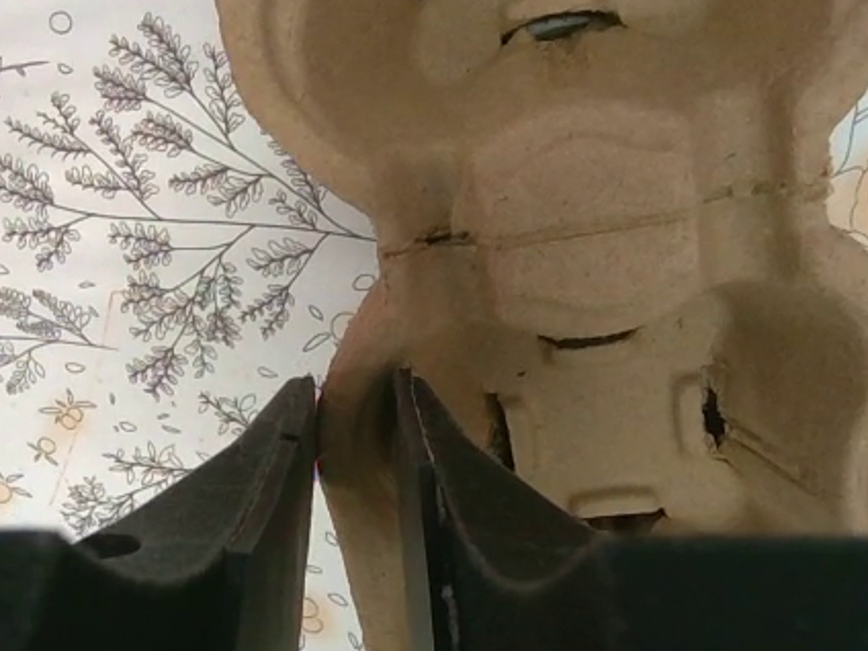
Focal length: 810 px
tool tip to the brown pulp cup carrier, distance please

3.4 inches

